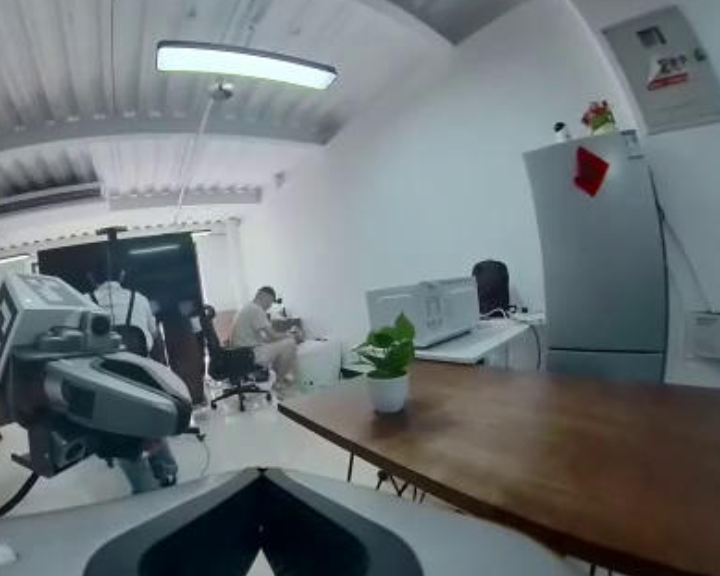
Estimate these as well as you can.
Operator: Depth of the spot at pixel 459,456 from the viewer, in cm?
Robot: Around 42.8 centimeters.
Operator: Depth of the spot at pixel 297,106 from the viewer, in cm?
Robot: Around 268.2 centimeters.
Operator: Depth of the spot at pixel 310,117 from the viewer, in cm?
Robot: Around 293.5 centimeters.
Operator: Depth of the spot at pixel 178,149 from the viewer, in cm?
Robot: Around 267.3 centimeters.
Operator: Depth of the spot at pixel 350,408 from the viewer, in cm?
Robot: Around 66.7 centimeters.
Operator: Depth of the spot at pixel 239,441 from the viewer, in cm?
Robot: Around 181.5 centimeters.
